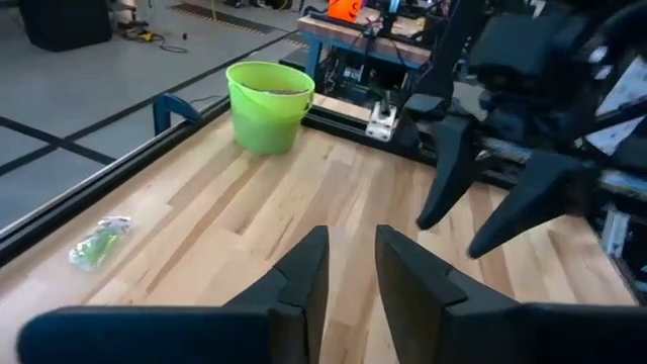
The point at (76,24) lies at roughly two hundred eighty-six centimetres from the camera.
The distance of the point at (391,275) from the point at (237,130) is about fifty-two centimetres.
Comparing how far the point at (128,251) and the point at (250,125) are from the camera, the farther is the point at (250,125).
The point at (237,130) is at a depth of fifty-seven centimetres.
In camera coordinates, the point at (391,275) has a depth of nine centimetres.
